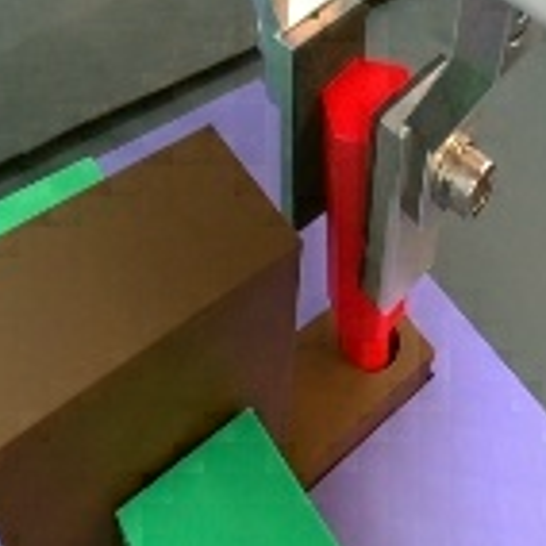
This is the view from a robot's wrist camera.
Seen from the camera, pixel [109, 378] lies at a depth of 9.4 cm.
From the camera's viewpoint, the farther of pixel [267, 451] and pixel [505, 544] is pixel [505, 544].
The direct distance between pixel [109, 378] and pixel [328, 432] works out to 8.9 cm.
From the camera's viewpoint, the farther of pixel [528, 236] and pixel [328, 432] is pixel [528, 236].
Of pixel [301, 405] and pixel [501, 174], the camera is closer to pixel [301, 405].
